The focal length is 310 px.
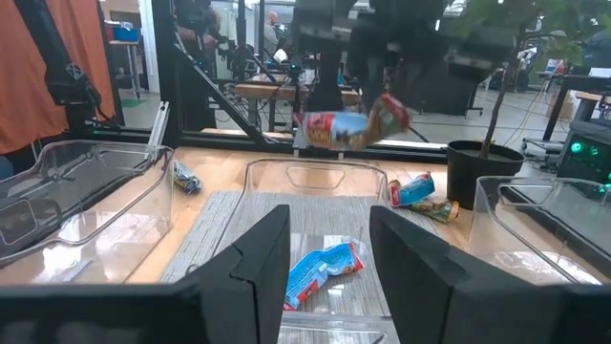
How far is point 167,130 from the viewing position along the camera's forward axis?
2.419ft

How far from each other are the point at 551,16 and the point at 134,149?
0.711 metres

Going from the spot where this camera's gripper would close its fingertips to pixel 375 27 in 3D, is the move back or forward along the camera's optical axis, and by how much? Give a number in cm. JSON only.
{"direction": "forward", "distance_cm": 15.8}

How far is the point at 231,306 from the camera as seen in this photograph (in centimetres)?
4.3

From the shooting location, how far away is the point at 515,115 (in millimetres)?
4157

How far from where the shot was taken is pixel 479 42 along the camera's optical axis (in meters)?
0.267

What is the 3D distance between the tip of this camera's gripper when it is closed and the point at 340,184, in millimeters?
498

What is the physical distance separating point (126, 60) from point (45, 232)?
4535 mm

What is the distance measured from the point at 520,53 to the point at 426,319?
1.683ft

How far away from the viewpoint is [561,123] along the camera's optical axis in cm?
366.6

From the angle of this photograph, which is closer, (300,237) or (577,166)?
(300,237)

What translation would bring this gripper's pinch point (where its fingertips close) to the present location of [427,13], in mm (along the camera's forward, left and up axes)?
(144, -92, 149)

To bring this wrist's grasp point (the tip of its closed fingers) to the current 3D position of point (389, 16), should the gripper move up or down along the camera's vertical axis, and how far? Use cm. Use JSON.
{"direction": "up", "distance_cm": 15.0}

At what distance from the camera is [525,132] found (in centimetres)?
388.2

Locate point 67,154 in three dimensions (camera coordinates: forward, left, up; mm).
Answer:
(447, 346, 25)

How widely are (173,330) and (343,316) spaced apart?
0.288 metres

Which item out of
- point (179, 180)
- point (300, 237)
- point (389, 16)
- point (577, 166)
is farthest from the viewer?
point (577, 166)

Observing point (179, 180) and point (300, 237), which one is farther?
point (179, 180)

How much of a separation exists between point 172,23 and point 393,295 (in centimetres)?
74.6

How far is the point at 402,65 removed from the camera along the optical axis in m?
0.274

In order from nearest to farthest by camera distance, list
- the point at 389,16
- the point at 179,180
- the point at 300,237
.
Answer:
the point at 389,16, the point at 300,237, the point at 179,180

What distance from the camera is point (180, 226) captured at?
0.429m

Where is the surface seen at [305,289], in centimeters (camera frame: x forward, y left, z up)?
(30.2, -0.1, -11.5)

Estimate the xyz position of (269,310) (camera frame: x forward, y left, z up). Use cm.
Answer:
(6.9, 0.8, -3.1)

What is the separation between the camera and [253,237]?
7.8 cm

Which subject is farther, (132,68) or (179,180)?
(132,68)

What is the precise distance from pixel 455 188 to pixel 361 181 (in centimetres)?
17.6
